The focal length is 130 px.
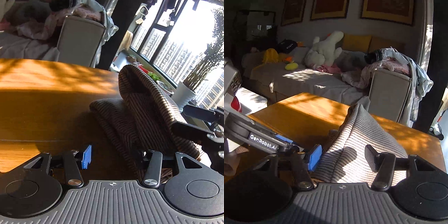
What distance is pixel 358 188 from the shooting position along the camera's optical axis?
0.052 m

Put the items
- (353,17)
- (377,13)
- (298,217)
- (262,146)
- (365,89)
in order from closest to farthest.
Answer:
1. (298,217)
2. (262,146)
3. (365,89)
4. (377,13)
5. (353,17)

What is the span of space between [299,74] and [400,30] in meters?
1.262

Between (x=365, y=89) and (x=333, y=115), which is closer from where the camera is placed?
(x=333, y=115)

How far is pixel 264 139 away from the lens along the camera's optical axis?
0.126m

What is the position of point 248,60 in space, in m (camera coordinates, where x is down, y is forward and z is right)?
(-0.914, 1.751, -1.554)

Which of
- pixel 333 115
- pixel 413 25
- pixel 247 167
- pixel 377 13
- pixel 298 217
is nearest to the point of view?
pixel 298 217

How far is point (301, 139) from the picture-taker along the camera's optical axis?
0.966 ft

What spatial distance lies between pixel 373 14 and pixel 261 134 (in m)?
1.777

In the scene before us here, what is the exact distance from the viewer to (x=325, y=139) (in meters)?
0.303

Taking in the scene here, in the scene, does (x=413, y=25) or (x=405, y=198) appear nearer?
(x=405, y=198)

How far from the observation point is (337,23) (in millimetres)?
1535

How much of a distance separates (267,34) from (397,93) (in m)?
2.913

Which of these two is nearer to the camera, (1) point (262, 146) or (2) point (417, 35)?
(1) point (262, 146)

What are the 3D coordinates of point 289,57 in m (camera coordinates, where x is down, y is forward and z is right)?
(-0.841, 1.779, -0.720)

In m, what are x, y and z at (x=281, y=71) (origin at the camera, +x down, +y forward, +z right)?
(-0.463, 1.325, -0.627)

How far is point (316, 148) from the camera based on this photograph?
0.123 m

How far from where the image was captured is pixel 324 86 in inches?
38.58

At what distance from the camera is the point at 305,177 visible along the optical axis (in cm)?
6.2

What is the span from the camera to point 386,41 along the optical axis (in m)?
1.270

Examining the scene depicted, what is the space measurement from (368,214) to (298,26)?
100.08 inches

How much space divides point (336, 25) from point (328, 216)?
1.990 m

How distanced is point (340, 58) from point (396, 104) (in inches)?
36.29
